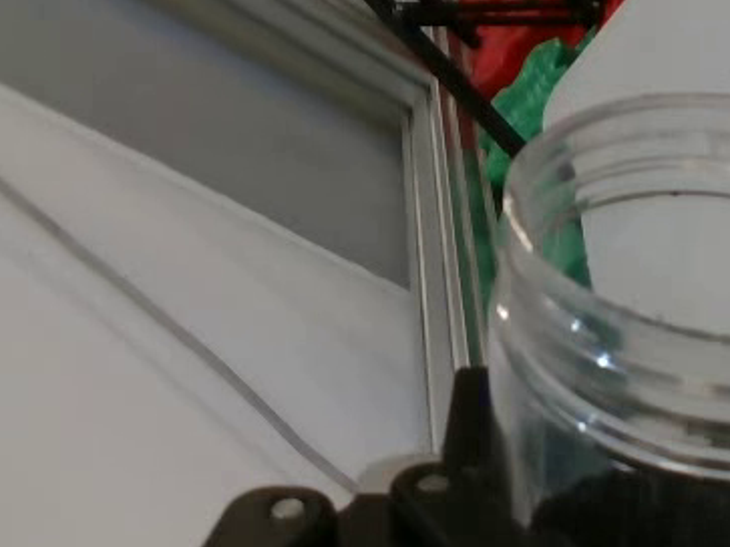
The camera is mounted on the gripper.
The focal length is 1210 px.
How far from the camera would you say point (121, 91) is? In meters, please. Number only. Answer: 0.975
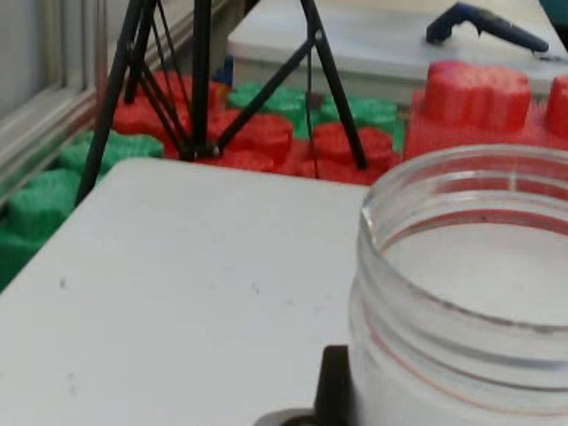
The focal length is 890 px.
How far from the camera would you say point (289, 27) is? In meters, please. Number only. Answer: 1.656
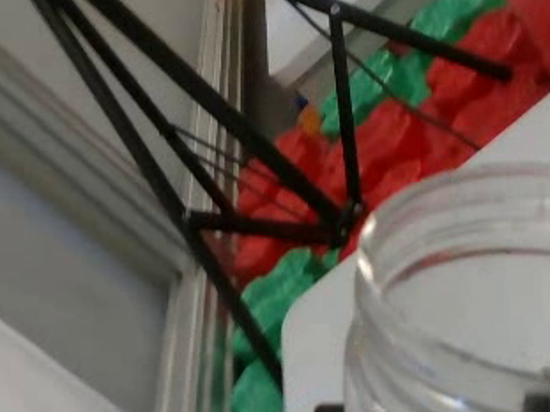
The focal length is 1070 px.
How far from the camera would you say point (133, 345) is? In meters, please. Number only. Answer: 1.137
